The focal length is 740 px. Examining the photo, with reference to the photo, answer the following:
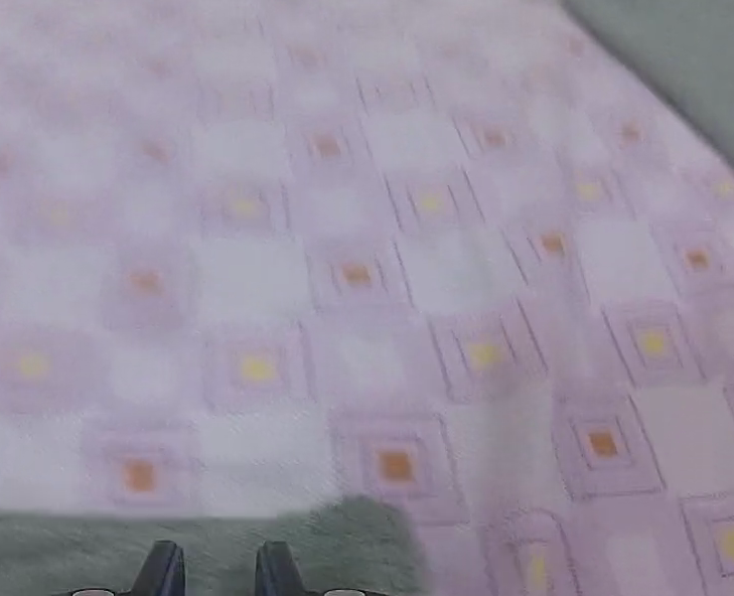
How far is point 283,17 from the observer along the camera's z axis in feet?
1.289

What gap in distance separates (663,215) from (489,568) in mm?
166

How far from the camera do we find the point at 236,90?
0.332 metres

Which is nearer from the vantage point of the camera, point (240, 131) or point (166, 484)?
point (166, 484)

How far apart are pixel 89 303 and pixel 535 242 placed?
152 mm

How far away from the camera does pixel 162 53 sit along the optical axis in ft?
1.187

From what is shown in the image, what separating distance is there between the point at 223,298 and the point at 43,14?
29.5cm

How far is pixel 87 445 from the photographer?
19.3 cm

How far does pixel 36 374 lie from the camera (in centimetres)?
21.1

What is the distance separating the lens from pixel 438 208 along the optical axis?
0.271 metres

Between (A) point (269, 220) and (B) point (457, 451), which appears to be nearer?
(B) point (457, 451)

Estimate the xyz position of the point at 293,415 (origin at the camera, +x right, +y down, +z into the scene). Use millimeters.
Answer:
(-20, 32, 203)

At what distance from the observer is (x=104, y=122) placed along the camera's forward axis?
314 mm

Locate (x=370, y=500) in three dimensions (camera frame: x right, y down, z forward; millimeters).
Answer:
(1, 50, 182)

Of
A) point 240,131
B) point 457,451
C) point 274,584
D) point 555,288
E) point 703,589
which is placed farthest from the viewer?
point 240,131

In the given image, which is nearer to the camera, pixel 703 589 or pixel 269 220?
pixel 703 589

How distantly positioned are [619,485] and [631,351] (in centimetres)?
5.1

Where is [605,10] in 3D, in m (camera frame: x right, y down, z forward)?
(0.137, -0.160, 0.386)

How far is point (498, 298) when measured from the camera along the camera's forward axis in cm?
24.0

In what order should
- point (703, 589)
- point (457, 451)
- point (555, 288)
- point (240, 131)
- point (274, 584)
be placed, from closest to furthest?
point (274, 584) < point (703, 589) < point (457, 451) < point (555, 288) < point (240, 131)

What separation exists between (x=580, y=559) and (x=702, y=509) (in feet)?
0.135

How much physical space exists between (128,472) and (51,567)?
0.146 feet

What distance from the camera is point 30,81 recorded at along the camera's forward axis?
348 millimetres
